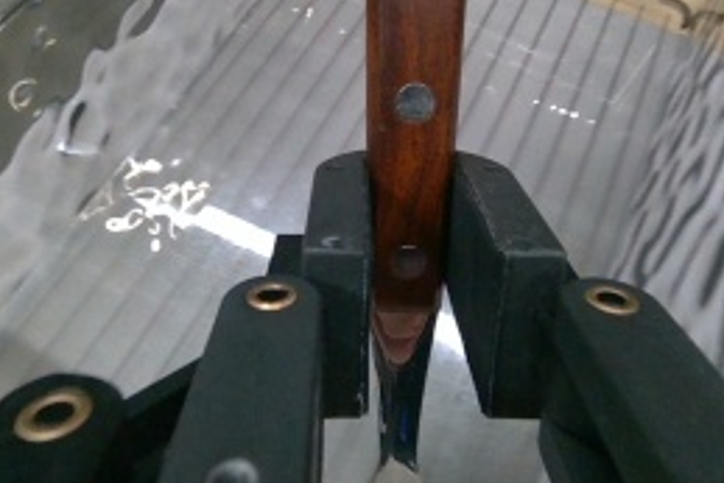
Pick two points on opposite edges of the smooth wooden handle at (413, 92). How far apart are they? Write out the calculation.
Real size ≈ 1.2 cm
Edges: (367, 92), (457, 92)
Size in pixels = 457 - 367 = 90 px
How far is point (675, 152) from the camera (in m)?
0.173
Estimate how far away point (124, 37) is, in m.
0.167
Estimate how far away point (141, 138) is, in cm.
19.7
